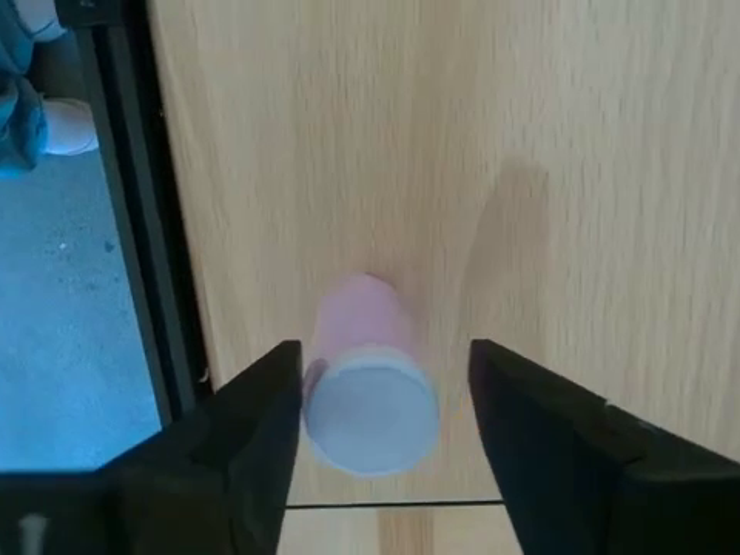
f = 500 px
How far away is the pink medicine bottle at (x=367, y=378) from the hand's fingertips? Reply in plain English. 1.6 cm, roughly.
